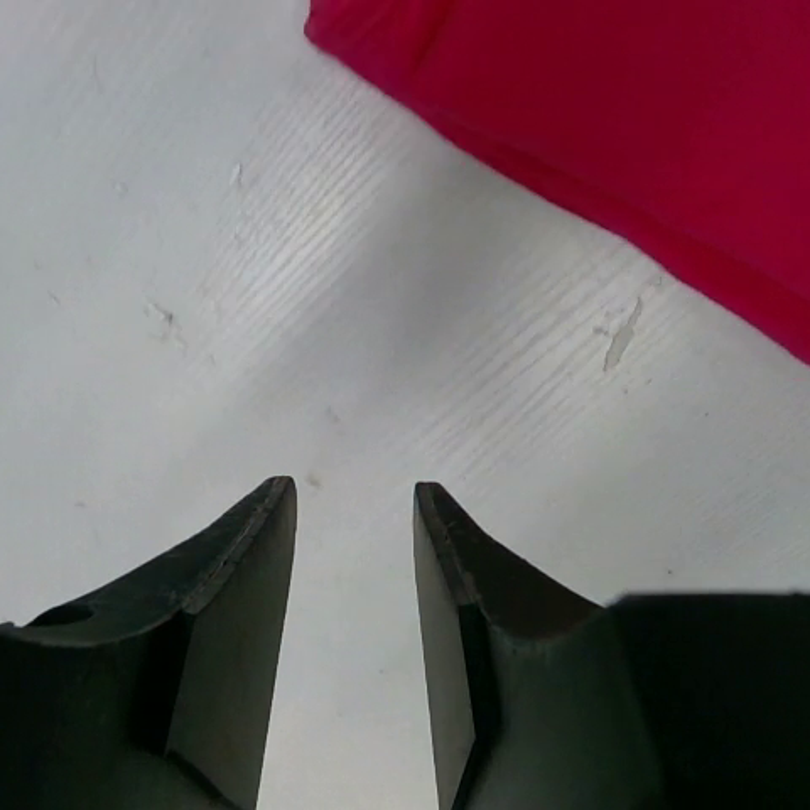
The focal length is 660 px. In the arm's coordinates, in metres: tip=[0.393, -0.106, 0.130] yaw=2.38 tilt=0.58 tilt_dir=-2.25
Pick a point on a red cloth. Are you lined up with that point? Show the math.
Red cloth: at (743, 139)
Spot straight below the gripper: (379, 377)
Error right in the picture ≈ 0.107 m
Error up in the picture ≈ 0.082 m
Picture right, in the arm's axes = (cos(yaw), sin(yaw)) = (cos(2.38), sin(2.38)) = (-0.724, 0.690)
Picture up, in the arm's axes = (-sin(yaw), cos(yaw)) = (-0.690, -0.724)
Move = error right × picture right + error up × picture up = 0.107 × (-0.724, 0.690) + 0.082 × (-0.690, -0.724) = (-0.134, 0.014) m
Goal = tip + move = (0.393, -0.106) + (-0.134, 0.014) = (0.259, -0.092) m
Length of the move = √((-0.134)² + 0.014²) = 0.135 m
Lined up (within 0.02 m)? 0.135 ≥ 0.02, so no
